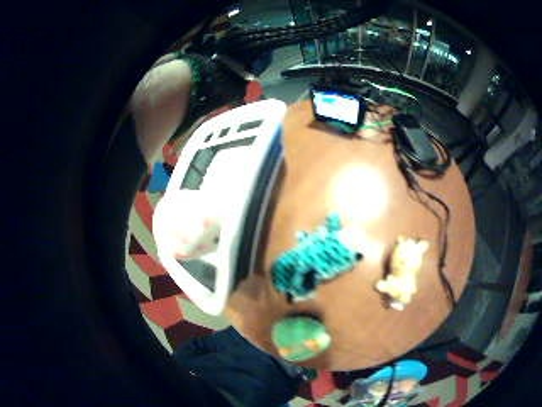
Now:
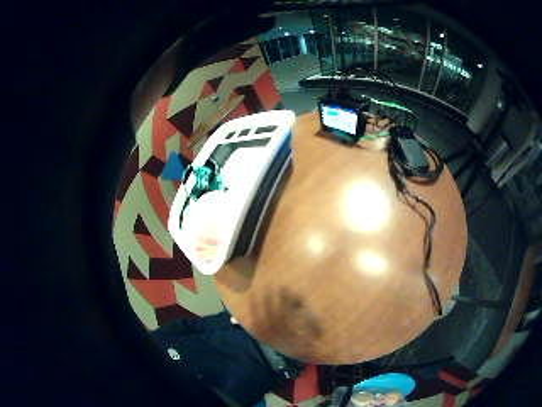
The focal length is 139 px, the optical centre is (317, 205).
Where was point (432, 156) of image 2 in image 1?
[438, 147]
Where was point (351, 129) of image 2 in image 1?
[351, 118]
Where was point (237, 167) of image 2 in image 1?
[224, 171]
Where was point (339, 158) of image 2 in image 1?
[339, 152]
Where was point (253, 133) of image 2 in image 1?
[235, 131]
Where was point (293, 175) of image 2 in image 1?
[288, 177]
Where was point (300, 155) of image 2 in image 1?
[294, 151]
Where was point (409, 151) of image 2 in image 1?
[415, 142]
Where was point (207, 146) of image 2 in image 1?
[185, 153]
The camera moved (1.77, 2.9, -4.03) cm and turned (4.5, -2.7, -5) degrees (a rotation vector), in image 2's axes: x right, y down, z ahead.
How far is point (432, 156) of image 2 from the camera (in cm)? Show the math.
Same point in image 1: (438, 147)
Lens distortion: too large to triangulate
Depth by eye ≈ 29.5 cm
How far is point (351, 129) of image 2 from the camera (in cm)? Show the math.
Same point in image 1: (351, 118)
Lens distortion: too large to triangulate
Depth by eye ≈ 32.6 cm
